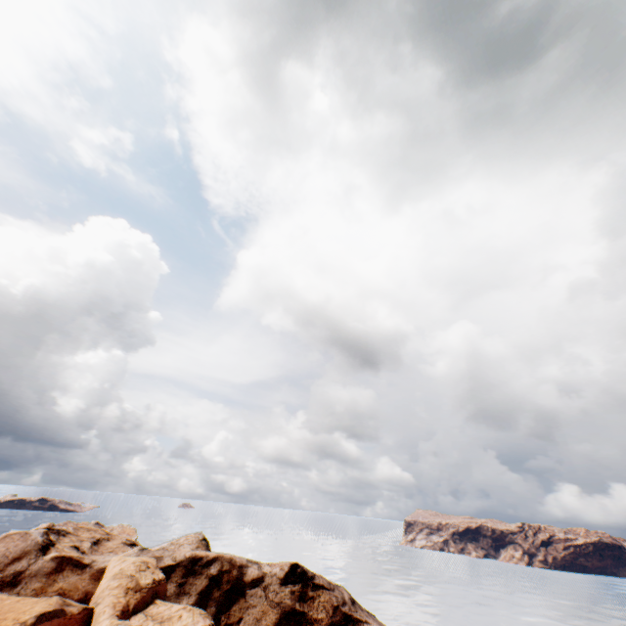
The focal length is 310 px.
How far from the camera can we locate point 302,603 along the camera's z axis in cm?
3600

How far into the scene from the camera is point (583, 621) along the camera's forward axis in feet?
209

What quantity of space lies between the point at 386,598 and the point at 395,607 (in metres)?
6.27

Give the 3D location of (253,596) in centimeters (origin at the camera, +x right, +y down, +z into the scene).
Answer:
(-675, 3231, 3572)

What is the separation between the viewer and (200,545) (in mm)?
40969

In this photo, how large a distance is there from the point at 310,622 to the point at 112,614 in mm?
22208

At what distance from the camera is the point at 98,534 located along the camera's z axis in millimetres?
50125

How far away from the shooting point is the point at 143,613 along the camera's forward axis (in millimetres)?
24828

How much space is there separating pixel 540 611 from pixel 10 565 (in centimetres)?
9540

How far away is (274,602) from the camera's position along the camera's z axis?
116 feet

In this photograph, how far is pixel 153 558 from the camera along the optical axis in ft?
112

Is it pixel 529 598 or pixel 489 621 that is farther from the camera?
pixel 529 598

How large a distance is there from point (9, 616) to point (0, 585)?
58.4 feet

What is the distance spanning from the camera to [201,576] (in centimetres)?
3559

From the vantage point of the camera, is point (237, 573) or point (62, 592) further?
point (237, 573)

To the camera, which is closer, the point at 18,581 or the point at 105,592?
the point at 105,592

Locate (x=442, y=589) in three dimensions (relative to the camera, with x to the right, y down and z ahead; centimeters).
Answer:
(3196, 6814, 7719)

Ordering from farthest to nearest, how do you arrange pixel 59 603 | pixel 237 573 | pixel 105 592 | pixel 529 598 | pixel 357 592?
pixel 529 598 → pixel 357 592 → pixel 237 573 → pixel 105 592 → pixel 59 603

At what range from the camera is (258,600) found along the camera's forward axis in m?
35.5

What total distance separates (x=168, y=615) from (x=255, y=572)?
14.9 m

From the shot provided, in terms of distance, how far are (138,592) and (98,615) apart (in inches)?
146

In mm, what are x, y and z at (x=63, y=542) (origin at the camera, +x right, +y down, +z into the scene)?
(-31039, 28488, 38875)

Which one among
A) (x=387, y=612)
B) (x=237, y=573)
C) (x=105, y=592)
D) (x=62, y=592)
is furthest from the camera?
(x=387, y=612)
